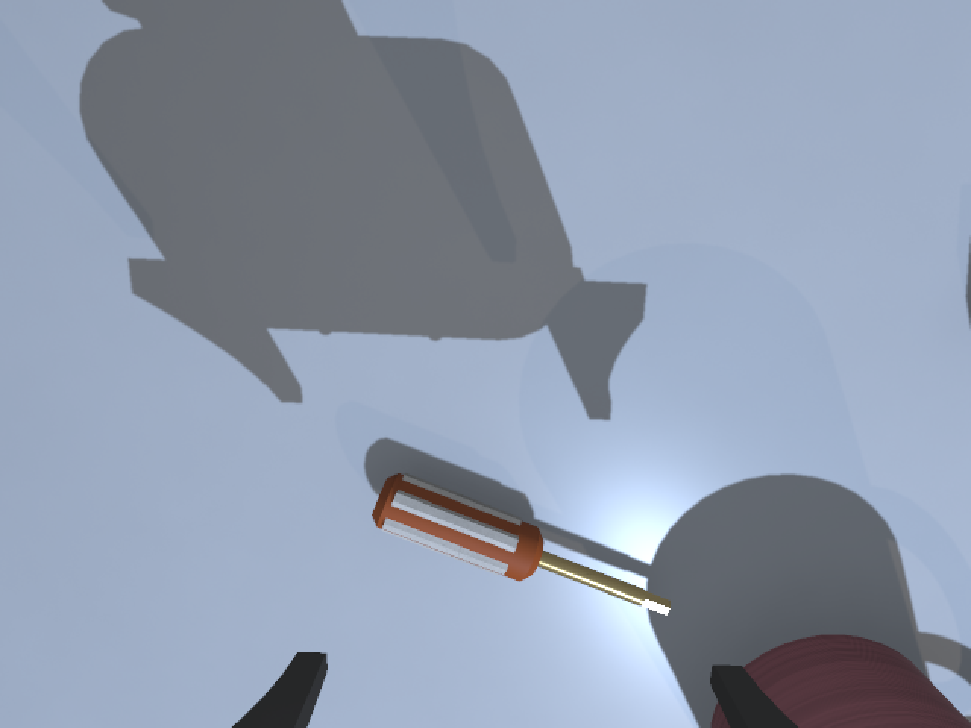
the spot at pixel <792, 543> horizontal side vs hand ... Right
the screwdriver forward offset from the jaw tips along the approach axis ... 5 cm
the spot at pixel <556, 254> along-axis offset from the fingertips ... 7 cm
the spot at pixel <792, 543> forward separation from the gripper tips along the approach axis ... 6 cm
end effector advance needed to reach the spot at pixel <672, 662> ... 7 cm
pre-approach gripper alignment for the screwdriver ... Left: 1 cm, up: 1 cm
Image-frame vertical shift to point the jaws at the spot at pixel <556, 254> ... Up
